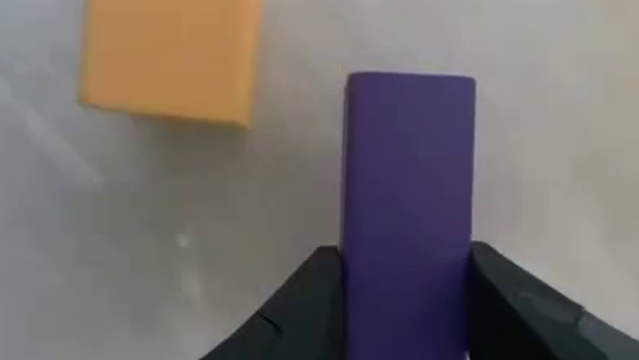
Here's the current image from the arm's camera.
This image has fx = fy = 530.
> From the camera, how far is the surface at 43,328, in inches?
It's roughly 5 in from the lens.
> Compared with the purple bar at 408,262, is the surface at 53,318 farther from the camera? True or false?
true
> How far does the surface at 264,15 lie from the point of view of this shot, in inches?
5 in.
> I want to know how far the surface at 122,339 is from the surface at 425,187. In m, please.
Close to 0.09 m.
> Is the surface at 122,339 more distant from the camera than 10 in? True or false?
false
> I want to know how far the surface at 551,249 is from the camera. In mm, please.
138 mm or so.
